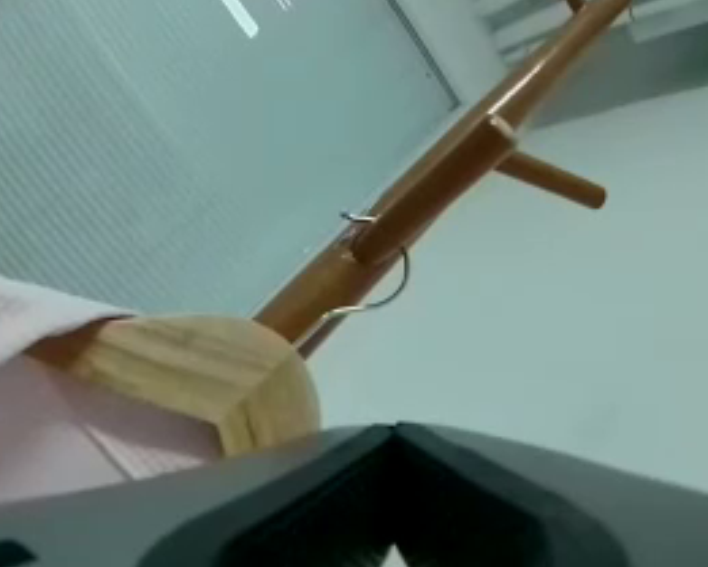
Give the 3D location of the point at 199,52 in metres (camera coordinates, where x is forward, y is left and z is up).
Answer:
(0.872, 0.387, 0.544)

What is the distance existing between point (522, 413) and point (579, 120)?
1.017 m

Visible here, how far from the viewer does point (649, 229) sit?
2.165 feet

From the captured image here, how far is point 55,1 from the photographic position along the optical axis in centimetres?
69.9

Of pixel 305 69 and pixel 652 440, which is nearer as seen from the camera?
pixel 652 440

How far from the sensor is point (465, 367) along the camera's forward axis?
29.65 inches

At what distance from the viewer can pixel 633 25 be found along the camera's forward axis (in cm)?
89.7

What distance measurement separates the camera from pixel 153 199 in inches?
34.68

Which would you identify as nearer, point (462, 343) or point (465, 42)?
point (462, 343)

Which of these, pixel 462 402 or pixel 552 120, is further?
pixel 552 120

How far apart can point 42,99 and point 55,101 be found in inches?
1.24

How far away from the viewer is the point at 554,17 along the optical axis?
1027 mm

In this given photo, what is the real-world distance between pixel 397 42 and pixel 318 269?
1181 mm

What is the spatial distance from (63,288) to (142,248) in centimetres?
19.7

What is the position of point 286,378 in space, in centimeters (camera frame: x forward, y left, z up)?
(15.7, 2.6, -3.6)

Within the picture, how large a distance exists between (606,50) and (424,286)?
49.79 inches

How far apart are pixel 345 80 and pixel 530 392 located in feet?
2.986

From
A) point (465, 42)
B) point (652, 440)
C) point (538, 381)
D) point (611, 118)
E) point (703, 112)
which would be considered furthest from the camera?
point (465, 42)

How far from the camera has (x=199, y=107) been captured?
89.5cm

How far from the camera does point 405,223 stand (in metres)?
0.158

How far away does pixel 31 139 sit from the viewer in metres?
0.740

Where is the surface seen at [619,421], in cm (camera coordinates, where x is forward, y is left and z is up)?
(48.3, -35.2, -19.8)

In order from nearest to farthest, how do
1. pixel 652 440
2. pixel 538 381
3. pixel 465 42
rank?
pixel 652 440
pixel 538 381
pixel 465 42
